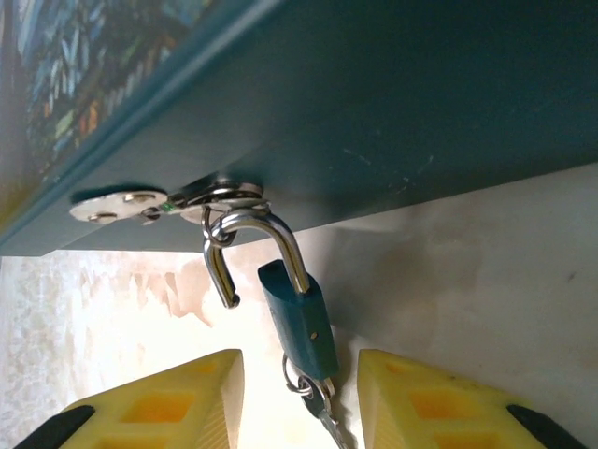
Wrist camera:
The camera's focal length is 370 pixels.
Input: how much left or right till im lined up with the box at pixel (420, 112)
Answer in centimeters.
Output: 1.6 to the right
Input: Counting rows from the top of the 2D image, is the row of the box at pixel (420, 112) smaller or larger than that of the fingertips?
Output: smaller
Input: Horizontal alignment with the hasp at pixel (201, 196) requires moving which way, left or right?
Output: left
